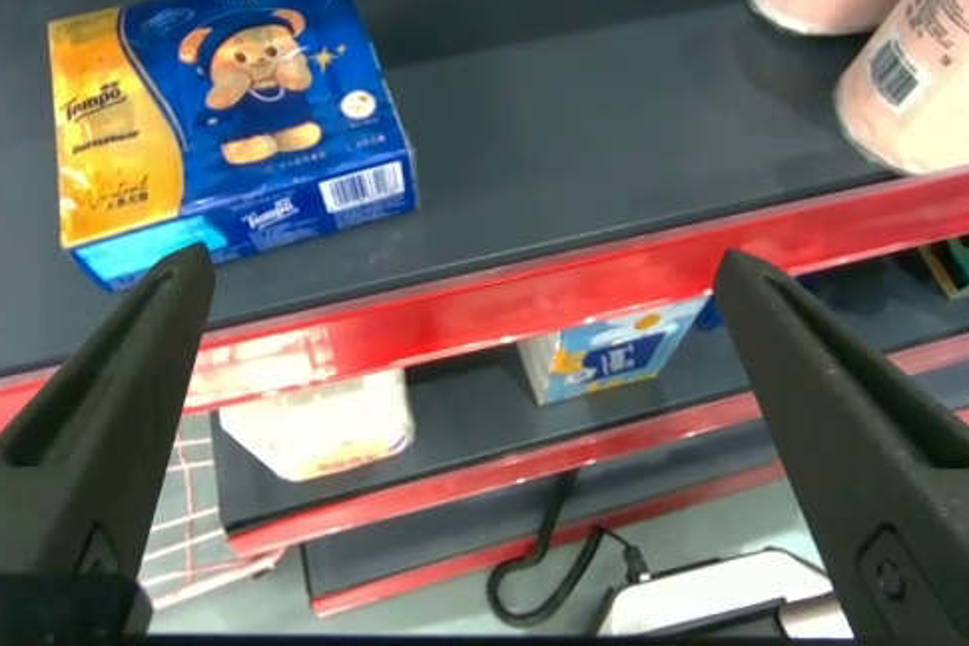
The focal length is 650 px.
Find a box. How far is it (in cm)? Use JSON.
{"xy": [232, 144], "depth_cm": 29.6}
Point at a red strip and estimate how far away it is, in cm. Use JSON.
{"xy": [463, 565], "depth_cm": 106.8}
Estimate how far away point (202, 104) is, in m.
0.307
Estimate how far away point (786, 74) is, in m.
0.361
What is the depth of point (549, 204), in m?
0.332
